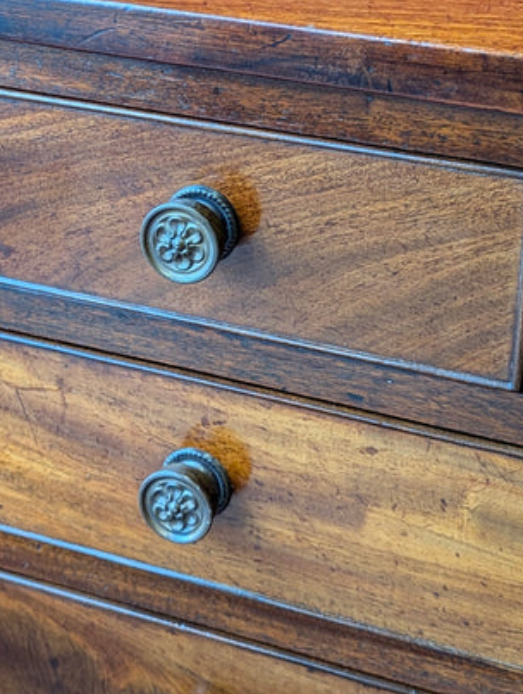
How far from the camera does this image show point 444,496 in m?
0.75

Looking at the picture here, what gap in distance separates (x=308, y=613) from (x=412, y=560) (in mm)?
74

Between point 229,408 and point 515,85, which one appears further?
point 229,408

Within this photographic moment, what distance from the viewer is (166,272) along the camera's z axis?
0.73m

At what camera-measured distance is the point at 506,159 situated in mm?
661

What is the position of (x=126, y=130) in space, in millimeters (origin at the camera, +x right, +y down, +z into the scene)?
(-68, -108, 723)

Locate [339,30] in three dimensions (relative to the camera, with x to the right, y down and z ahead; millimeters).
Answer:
(36, -143, 652)

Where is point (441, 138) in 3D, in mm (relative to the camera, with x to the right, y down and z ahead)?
(83, -96, 667)

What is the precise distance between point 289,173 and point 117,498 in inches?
9.1

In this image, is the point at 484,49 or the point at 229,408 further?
the point at 229,408

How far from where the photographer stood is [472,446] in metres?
0.73

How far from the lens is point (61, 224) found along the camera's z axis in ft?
2.51

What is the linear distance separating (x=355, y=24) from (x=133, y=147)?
0.14m

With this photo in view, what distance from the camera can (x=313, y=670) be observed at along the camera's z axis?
824mm

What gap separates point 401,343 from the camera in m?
0.72

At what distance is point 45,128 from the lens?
2.43 feet

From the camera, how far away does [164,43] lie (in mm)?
684

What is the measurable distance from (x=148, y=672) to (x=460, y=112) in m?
0.40

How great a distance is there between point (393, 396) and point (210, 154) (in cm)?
15

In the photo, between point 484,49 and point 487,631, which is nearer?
point 484,49

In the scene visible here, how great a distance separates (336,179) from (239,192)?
5cm
